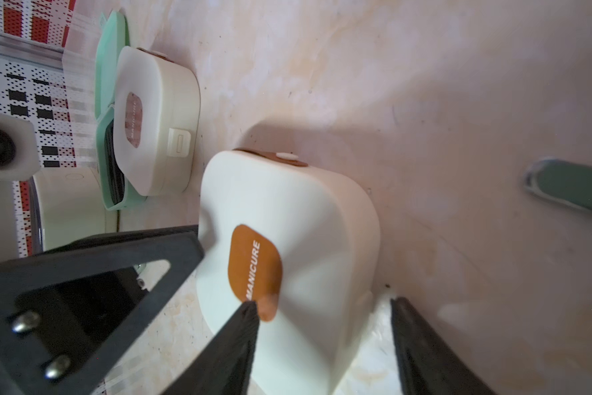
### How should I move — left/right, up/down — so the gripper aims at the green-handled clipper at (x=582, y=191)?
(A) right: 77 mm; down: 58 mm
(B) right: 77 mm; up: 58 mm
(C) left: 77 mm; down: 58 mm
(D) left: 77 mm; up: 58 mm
B

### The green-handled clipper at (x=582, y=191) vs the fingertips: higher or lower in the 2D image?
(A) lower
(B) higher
B

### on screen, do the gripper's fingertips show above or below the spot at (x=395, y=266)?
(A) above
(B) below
B

